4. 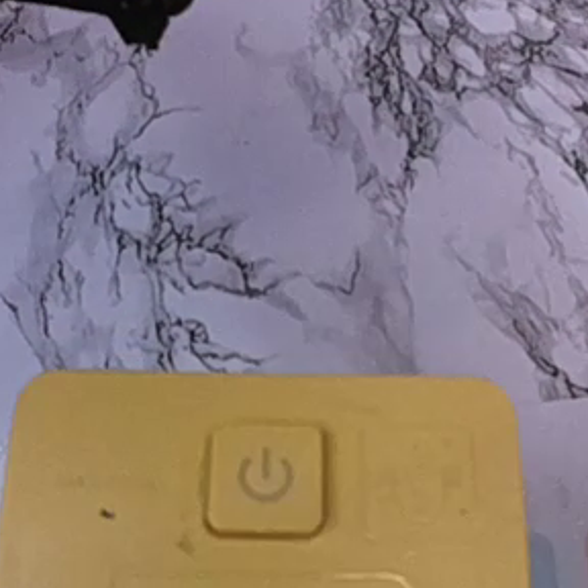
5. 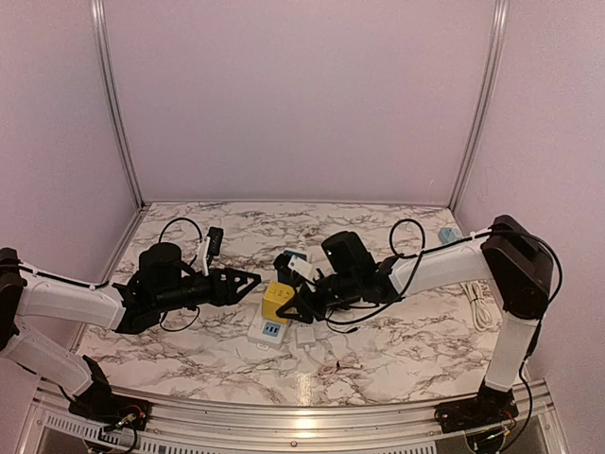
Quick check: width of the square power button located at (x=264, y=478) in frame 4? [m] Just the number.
0.013
